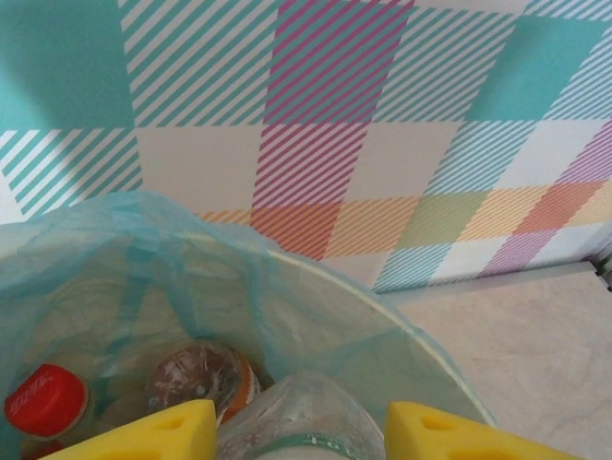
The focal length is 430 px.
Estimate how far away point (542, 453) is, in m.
0.067
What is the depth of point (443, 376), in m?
0.163
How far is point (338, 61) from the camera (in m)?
0.286
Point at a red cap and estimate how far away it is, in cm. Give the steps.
Location: (47, 404)
Endpoints: (26, 381), (69, 427)
Size in the image = sqrt((69 - 26)**2 + (427 - 381)**2) = 63 px
Real size ~ 2.9 cm
Depth = focal length * real size / size in the image = 430 * 2.9 / 63 = 19.8 cm
